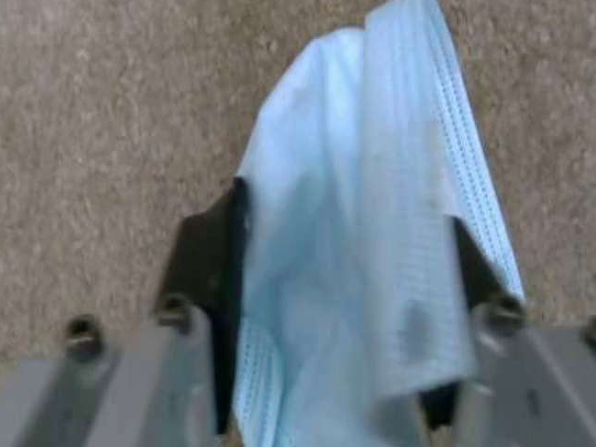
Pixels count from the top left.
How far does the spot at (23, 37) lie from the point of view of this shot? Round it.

14 centimetres from the camera.

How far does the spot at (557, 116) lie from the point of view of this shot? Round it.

14 centimetres from the camera.

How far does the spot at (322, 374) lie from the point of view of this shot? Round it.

12 centimetres from the camera.

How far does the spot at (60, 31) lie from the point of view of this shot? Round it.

14 centimetres from the camera.

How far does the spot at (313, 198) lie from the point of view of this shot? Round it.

13 centimetres from the camera.

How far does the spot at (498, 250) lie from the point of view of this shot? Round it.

14 centimetres from the camera.

